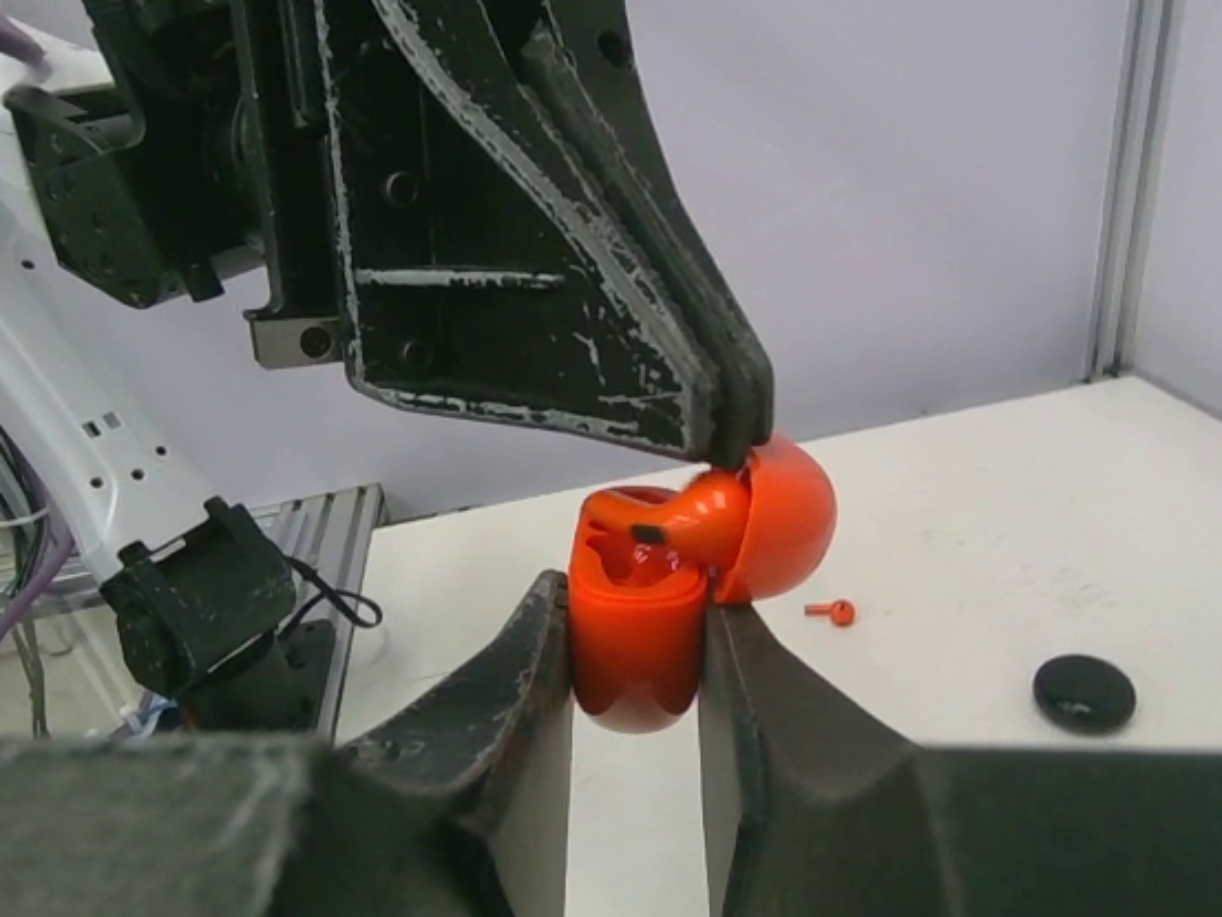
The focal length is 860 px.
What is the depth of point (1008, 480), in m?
0.659
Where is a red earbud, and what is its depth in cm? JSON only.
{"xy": [690, 531], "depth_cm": 12.2}
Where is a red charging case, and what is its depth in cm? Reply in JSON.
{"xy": [639, 652], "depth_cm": 11.9}
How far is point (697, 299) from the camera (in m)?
0.128
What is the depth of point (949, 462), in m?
0.694
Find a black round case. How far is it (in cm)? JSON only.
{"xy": [1083, 690], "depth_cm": 44.3}
